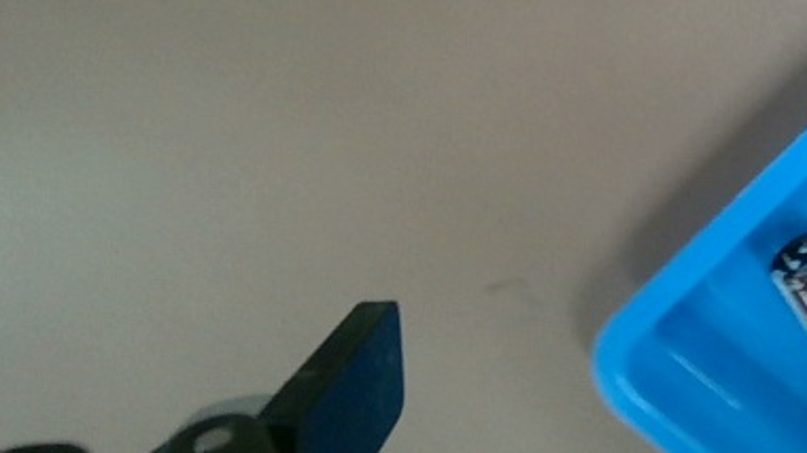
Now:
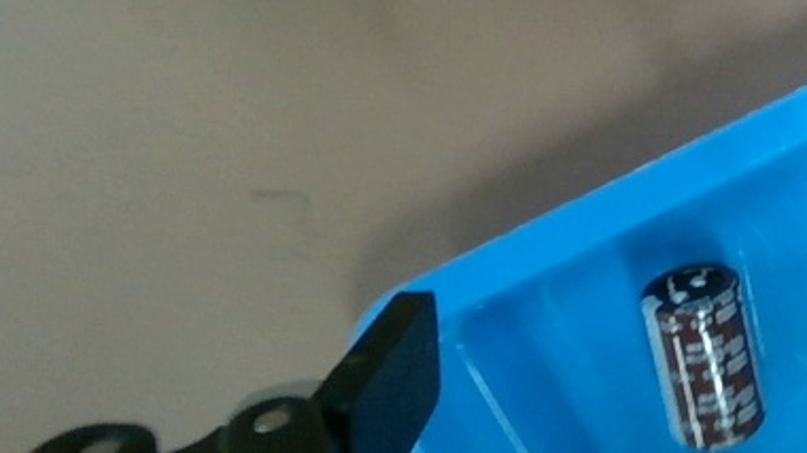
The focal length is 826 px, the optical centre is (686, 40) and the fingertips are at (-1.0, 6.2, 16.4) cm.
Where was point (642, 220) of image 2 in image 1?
[756, 223]
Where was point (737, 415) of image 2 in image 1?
out of view
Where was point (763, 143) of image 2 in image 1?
out of view
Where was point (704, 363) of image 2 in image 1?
out of view
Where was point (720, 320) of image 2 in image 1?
out of view
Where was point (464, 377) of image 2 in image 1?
[670, 362]
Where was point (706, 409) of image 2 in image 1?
out of view
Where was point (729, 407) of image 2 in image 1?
out of view
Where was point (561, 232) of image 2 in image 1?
[706, 252]
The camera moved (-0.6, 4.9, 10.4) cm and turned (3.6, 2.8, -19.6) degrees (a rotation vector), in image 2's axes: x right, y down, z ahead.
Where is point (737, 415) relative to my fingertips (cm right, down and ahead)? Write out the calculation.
In image 1: out of view, so can't triangulate
Depth ≈ 23.8 cm
Right of the camera = (x − centre x) × depth / focal length = (737 − 686) × 23.8 / 826 = 1.5 cm
Down from the camera = (y − centre y) × depth / focal length = (415 − 40) × 23.8 / 826 = 10.8 cm
Offset = (right, down, depth) − fingertips = (1.5, 10.8, 23.8) − (-1.0, 6.2, 16.4) = (2.5, 4.6, 7.4) cm
Between the fingers? no
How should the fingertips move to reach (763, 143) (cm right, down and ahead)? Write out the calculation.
In image 1: out of view, so can't triangulate
Depth ≈ 22.0 cm
Right of the camera = (x − centre x) × depth / focal length = (763 − 686) × 22.0 / 826 = 2.1 cm
Down from the camera = (y − centre y) × depth / focal length = (143 − 40) × 22.0 / 826 = 2.7 cm
Offset = (right, down, depth) − fingertips = (2.1, 2.7, 22.0) − (-1.0, 6.2, 16.4) = (3.1, -3.5, 5.6) cm
Between the fingers? no
